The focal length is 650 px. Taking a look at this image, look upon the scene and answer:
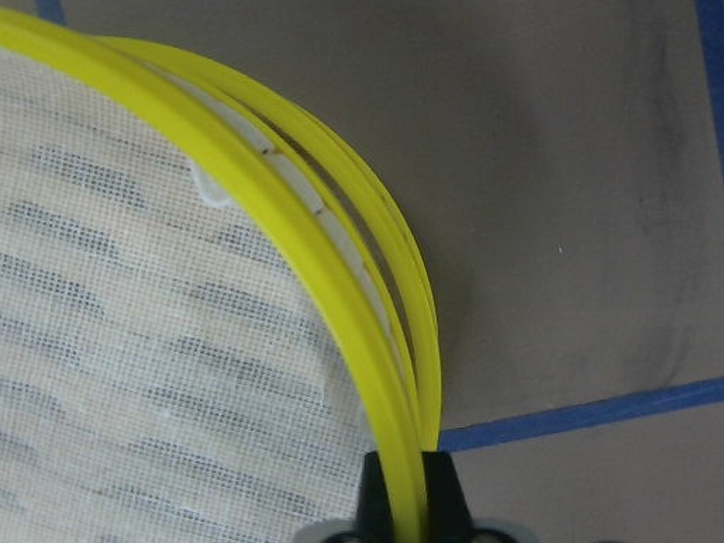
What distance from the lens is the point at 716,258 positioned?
249mm

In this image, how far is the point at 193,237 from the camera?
15.8 centimetres

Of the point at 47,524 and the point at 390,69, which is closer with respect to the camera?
the point at 47,524

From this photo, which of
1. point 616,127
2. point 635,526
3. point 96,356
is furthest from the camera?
point 635,526

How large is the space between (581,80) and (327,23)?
0.097 metres

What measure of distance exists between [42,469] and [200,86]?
10.9 cm

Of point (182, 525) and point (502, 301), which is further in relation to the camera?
point (502, 301)

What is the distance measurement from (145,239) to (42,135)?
3.4cm

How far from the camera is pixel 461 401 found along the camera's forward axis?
26.3cm

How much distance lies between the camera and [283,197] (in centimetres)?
12.4

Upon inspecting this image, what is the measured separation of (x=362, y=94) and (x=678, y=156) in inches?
4.76

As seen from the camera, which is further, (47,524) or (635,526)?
(635,526)

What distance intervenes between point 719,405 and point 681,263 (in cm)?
5.9

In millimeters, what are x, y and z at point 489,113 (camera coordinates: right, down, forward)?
(48, -60, 244)

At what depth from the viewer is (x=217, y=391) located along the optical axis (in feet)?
0.542

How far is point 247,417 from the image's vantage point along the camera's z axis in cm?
16.5

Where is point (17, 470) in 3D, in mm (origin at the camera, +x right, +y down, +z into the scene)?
(-91, 52, 172)

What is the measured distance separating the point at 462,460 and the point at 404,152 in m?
0.126

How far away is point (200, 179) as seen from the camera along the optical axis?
0.152 meters

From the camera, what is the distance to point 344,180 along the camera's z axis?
0.179 meters

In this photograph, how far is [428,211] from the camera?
0.251 meters

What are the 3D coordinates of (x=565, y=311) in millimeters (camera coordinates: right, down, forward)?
(79, 16, 255)

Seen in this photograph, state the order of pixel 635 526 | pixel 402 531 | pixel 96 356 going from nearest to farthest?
1. pixel 402 531
2. pixel 96 356
3. pixel 635 526
